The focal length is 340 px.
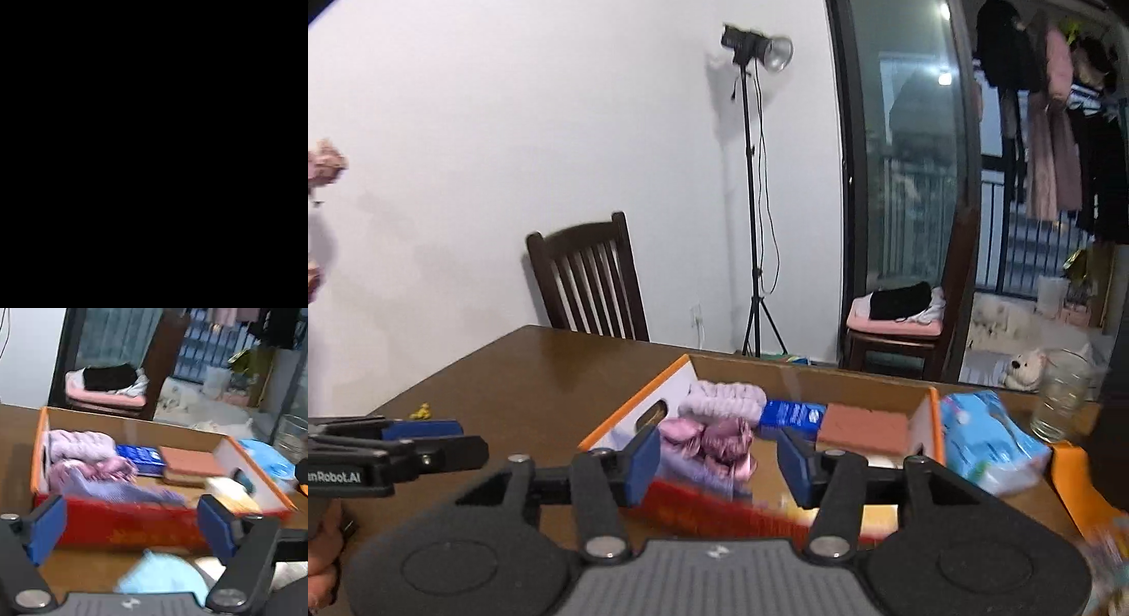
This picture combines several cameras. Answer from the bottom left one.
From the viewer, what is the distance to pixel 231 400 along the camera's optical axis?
3669mm

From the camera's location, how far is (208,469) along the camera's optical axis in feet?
1.786

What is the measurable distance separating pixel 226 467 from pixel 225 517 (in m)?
0.458

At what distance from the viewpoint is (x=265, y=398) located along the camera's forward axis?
3553 millimetres

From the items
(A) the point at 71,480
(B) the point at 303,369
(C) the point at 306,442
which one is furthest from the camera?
(B) the point at 303,369

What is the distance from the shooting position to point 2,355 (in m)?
1.666

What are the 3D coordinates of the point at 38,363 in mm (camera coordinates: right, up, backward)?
(-655, 550, -1760)

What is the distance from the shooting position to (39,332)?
1.671 metres

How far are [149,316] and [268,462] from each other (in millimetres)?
1680

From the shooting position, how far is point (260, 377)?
3645 millimetres

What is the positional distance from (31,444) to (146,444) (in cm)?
18.9

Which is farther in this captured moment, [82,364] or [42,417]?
[82,364]

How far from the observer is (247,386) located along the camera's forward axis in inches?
146.65

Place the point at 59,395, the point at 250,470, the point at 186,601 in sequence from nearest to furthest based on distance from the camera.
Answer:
the point at 186,601, the point at 250,470, the point at 59,395

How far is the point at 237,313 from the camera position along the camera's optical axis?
117.00 inches

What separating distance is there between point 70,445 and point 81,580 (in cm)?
21.6

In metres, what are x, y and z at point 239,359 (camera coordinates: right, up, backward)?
(1.031, 1.194, -3.760)

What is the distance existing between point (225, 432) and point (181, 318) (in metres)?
1.189

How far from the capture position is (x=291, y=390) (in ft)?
7.954

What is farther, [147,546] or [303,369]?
[303,369]

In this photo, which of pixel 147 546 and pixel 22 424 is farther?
pixel 22 424

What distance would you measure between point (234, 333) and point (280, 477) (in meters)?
3.362

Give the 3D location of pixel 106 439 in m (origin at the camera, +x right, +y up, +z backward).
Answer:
(-0.073, 0.034, -0.515)
